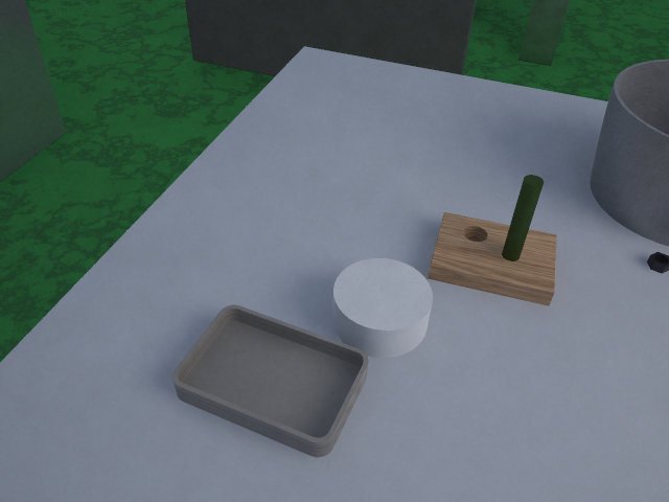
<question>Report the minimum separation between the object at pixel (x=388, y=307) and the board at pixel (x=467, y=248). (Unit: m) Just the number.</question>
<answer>0.020</answer>
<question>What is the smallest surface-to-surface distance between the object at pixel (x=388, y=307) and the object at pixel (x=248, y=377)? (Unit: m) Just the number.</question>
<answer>0.008</answer>
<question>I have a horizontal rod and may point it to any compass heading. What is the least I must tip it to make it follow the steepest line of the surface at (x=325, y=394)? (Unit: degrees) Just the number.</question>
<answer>0</answer>
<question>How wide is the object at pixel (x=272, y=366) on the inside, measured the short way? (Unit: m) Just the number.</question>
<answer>0.057</answer>
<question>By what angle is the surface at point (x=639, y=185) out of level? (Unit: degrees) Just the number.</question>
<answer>84</answer>
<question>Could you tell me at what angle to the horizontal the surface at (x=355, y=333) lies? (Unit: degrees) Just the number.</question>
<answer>90</answer>
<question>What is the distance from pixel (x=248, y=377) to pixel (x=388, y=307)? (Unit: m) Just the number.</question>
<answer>0.088</answer>
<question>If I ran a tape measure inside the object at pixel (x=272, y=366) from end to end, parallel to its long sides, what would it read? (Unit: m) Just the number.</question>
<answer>0.088</answer>
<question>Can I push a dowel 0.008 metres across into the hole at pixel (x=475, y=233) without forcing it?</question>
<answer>yes</answer>
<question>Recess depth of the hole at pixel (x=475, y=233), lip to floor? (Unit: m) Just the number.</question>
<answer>0.012</answer>
